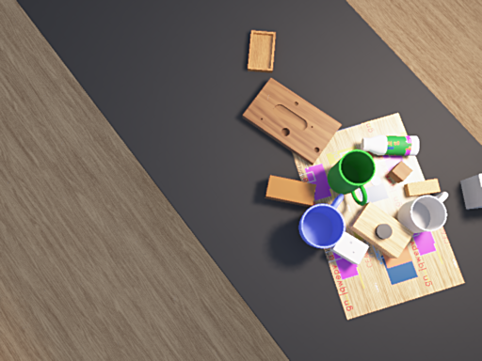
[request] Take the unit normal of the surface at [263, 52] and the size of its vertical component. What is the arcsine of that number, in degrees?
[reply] about 90 deg
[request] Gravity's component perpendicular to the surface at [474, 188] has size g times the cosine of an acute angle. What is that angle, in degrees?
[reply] about 90 deg
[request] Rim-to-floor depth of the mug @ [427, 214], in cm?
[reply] about 6.8 cm
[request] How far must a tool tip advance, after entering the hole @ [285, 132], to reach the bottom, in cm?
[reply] about 1.2 cm
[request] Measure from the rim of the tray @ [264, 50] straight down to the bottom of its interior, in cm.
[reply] about 0.8 cm
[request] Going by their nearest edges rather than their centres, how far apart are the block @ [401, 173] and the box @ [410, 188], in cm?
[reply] about 1.0 cm
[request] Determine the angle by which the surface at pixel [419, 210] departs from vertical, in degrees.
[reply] about 89 deg
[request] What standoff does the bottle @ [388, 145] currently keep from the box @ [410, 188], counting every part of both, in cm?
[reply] about 5.8 cm
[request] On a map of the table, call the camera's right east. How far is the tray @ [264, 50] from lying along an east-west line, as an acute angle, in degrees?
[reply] about 85 deg
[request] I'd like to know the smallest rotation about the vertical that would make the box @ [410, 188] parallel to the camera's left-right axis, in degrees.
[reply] about 8 deg
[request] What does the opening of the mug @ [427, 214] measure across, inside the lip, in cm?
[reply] about 6.9 cm
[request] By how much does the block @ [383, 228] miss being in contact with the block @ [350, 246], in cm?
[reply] about 1.5 cm
